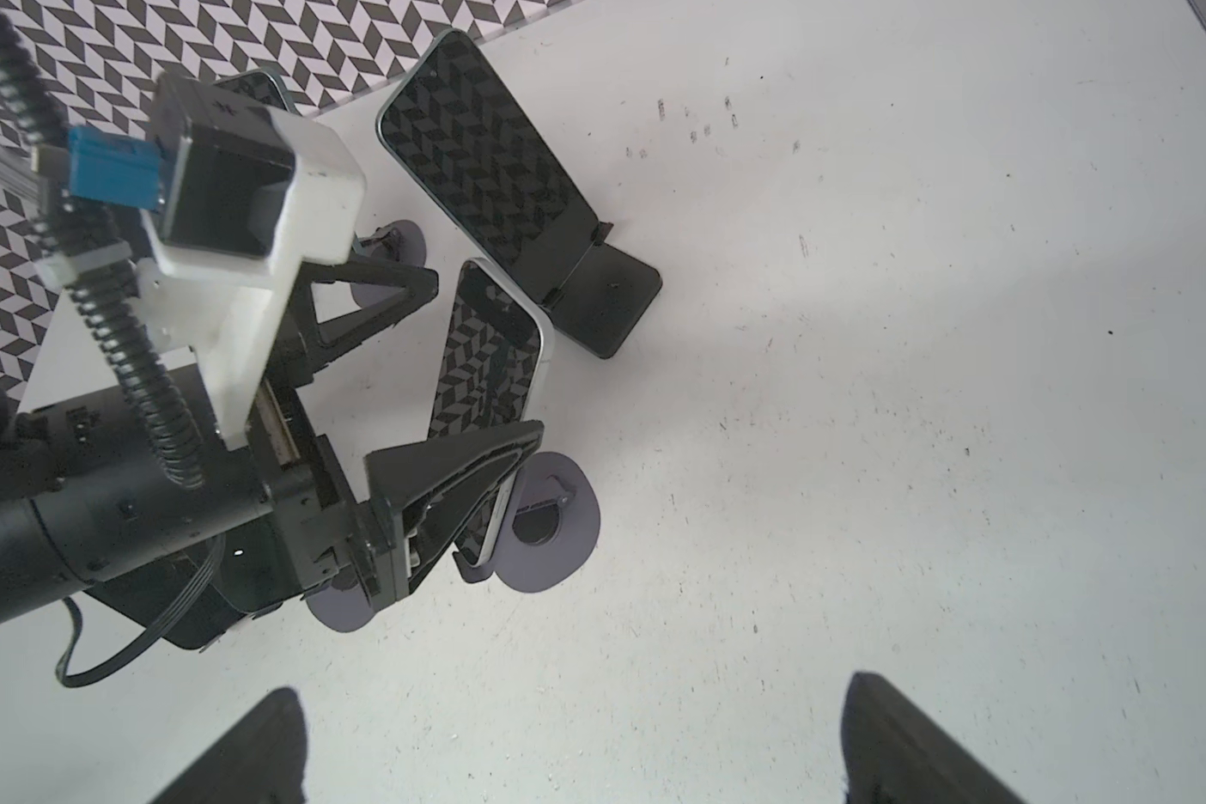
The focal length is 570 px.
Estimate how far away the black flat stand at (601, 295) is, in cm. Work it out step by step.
Real size ≈ 6.9 cm
Endpoints: (572, 337), (631, 256)
Size in the image = √((631 − 572)² + (337 − 256)²) = 100 px
Distance from the camera = focal length × real size / size in the image = 570 × 6.9 / 100 = 39.3 cm
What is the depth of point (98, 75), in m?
0.633
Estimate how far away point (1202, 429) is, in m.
0.263
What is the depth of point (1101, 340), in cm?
29.0
